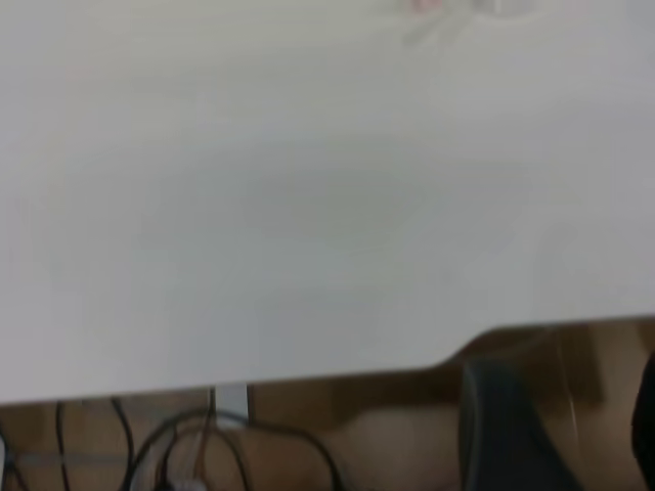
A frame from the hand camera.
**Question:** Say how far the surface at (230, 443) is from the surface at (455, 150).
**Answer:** 100.8cm.

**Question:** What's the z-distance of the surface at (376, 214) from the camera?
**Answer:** 47.6cm.

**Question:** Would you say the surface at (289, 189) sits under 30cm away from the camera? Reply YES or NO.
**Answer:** NO.

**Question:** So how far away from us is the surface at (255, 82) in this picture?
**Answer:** 50.7cm.

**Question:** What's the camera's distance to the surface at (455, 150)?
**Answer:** 48.9cm.

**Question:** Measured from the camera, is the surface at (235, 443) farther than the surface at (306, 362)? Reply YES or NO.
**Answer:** YES.

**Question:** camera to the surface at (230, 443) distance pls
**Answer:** 131.9cm.

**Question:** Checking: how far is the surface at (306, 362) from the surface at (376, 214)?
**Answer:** 12.3cm.

